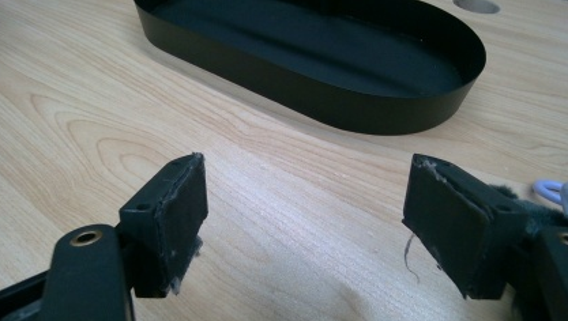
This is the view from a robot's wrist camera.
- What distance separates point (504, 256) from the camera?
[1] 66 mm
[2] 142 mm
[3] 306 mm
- 1
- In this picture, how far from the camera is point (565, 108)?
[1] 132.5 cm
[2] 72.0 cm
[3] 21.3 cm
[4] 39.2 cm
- 3
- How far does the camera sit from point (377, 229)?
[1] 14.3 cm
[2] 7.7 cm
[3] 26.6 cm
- 1
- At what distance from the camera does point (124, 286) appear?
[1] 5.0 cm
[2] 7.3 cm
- 1
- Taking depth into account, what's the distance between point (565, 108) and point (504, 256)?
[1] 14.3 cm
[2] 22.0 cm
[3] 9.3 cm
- 2
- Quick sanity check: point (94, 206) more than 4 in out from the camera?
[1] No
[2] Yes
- 2
